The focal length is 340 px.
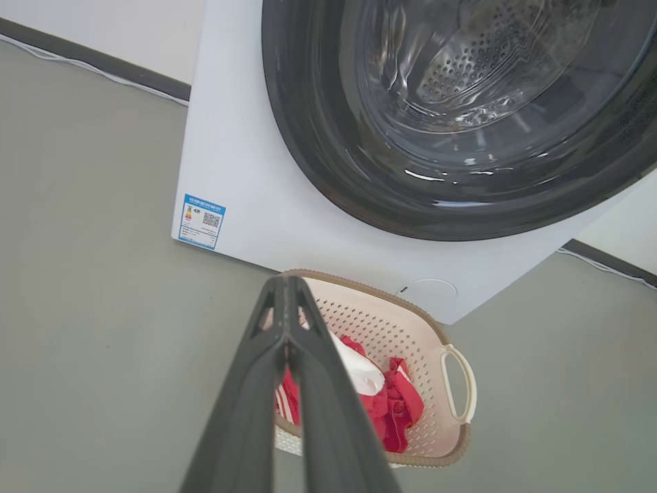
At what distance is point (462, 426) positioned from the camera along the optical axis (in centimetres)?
47.5

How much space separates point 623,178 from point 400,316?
0.36 metres

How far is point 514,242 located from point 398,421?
35.3 cm

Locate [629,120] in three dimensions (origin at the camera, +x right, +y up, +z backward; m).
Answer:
(0.376, 0.159, -0.457)

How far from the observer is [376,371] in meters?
0.51

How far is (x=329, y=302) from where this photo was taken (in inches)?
23.07

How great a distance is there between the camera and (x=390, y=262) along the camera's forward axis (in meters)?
0.66

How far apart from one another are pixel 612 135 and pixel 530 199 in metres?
0.12

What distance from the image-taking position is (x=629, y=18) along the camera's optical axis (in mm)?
407

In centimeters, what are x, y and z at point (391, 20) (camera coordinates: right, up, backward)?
(7.3, 27.0, -41.9)

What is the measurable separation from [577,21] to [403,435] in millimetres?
590

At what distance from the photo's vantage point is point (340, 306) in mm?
595

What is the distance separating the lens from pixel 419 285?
0.70 m

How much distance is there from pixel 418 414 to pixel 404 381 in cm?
5.2

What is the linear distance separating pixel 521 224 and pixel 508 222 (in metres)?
0.02

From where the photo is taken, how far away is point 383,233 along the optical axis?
1.993 feet

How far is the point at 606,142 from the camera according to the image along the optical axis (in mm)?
477

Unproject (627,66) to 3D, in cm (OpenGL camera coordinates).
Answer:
(36.3, 21.8, -44.0)
